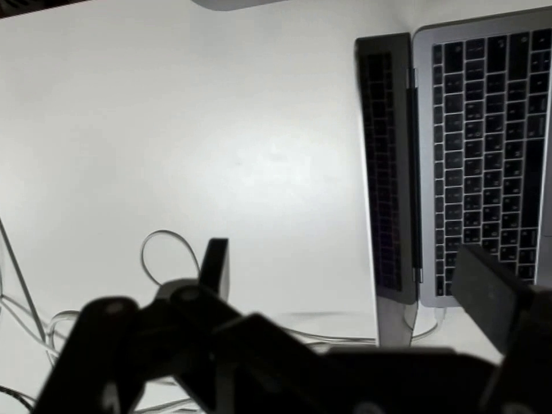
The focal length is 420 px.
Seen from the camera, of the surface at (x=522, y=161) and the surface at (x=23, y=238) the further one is the surface at (x=23, y=238).
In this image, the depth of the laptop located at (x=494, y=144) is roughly 431 mm.
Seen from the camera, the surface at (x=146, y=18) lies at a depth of 455 mm.
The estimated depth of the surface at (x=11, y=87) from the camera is 510 mm.
